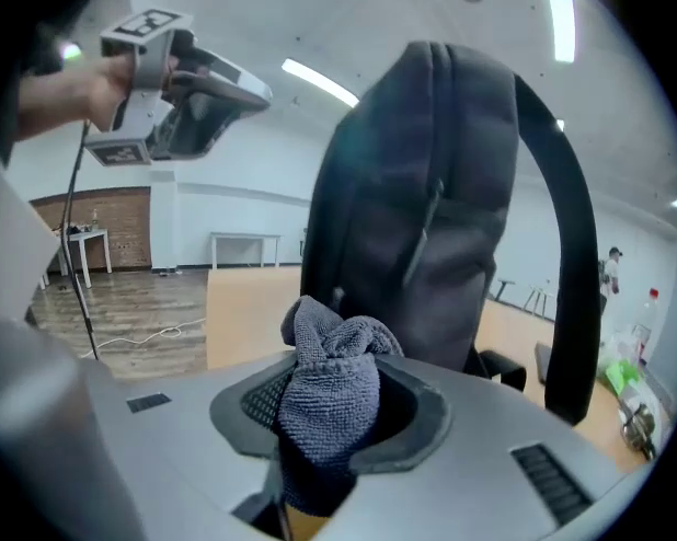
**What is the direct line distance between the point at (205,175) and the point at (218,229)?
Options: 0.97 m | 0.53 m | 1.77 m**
0.97 m

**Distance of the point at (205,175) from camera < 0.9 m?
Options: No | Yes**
No

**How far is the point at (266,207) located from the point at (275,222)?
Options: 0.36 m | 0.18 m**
0.36 m

